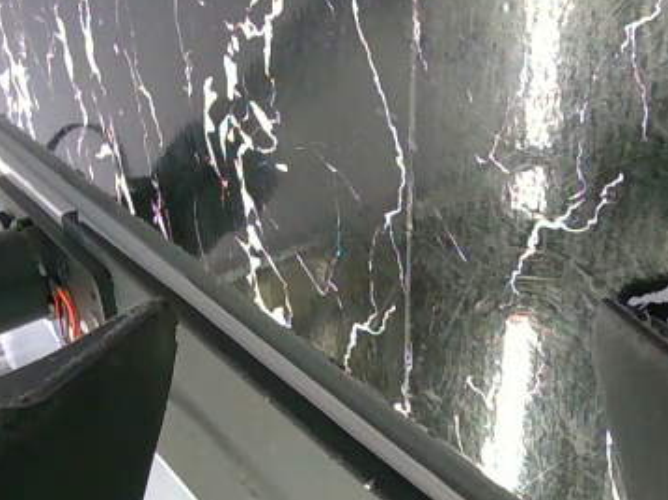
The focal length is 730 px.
Operator: Which is the more distant of pixel (545,487) and pixel (637,6)?
A) pixel (637,6)
B) pixel (545,487)
Robot: B
Operator: From this vantage point, how far off is pixel (12,99)?
A) 0.47 m
B) 0.72 m
Robot: A
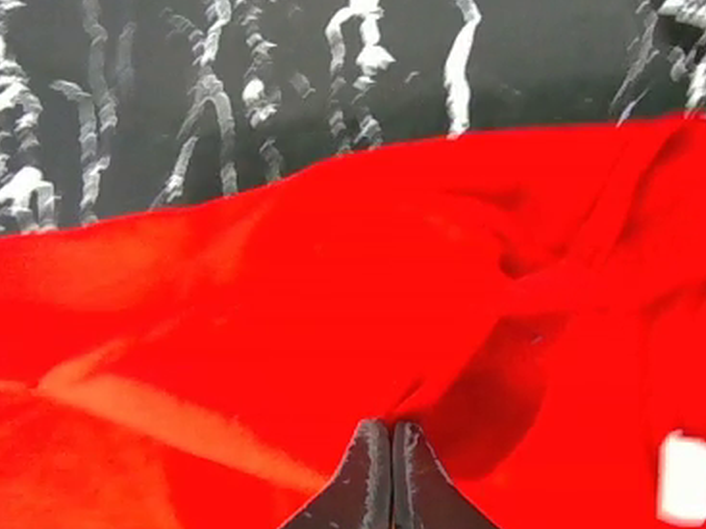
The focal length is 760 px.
Operator: Which is the more distant of pixel (283,99) and pixel (581,135)?
A) pixel (581,135)
B) pixel (283,99)
Robot: B
Operator: From this vantage point, how far off is pixel (693,170)?
A) 0.12 m
B) 0.25 m
Robot: B
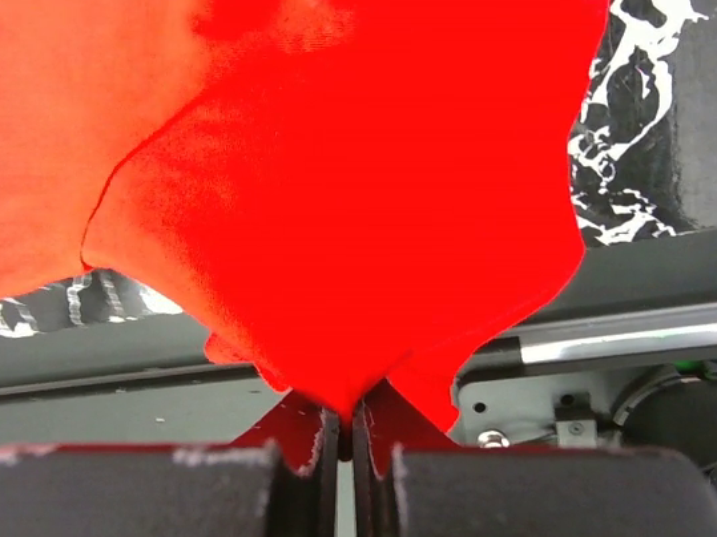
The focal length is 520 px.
Operator: Which is the more distant of pixel (605,394) and pixel (204,394)?
A) pixel (605,394)
B) pixel (204,394)
Robot: B
Operator: From this vantage point, how far off is pixel (531,28)?
A) 0.19 m
B) 0.39 m
C) 0.56 m
D) 0.27 m
Robot: A
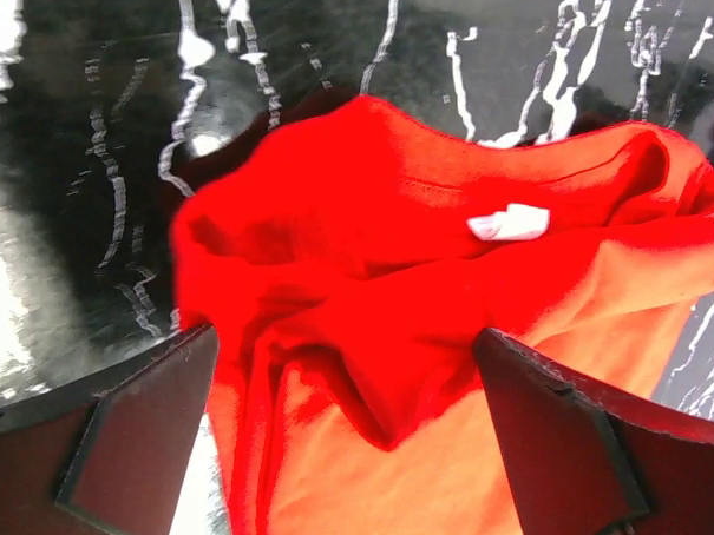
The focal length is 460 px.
Operator: Which is the more distant of pixel (98,430) and pixel (144,51)?
A) pixel (98,430)
B) pixel (144,51)
Robot: B
Operator: From this vantage point, how far off is pixel (655,515)?
A) 0.04 m
B) 0.06 m
Robot: B
